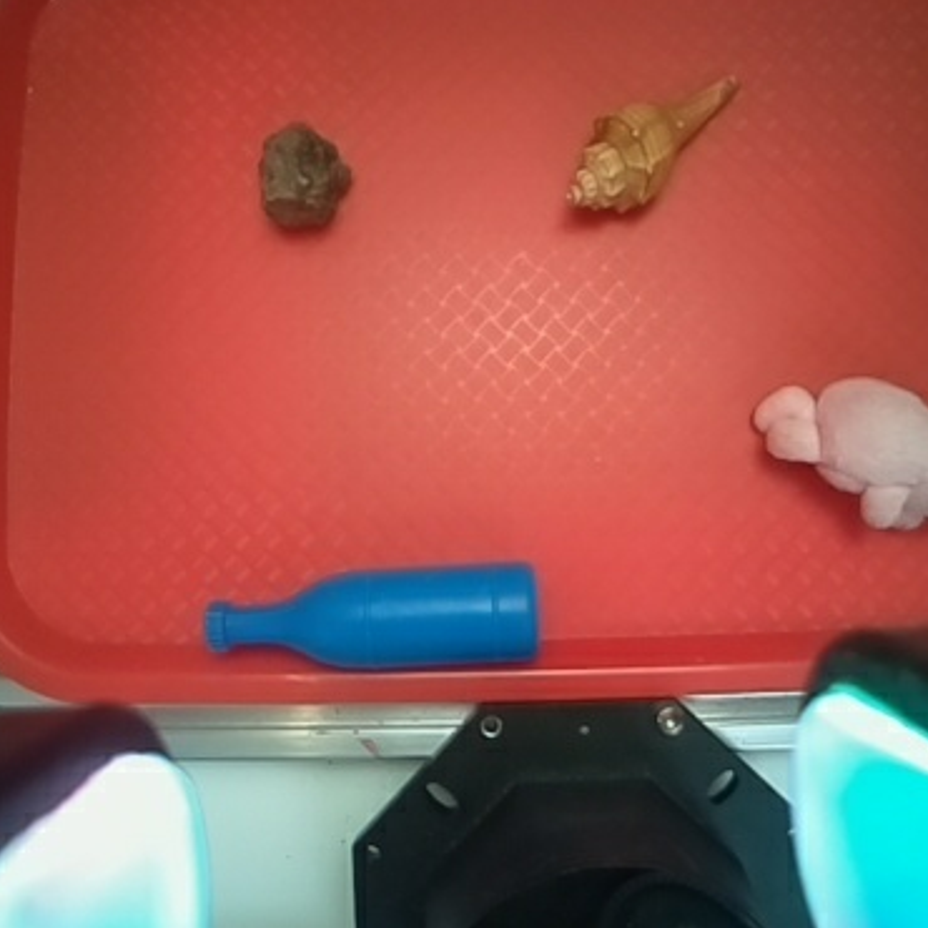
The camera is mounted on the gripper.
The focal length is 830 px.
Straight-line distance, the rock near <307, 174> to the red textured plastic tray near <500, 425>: 0.11m.
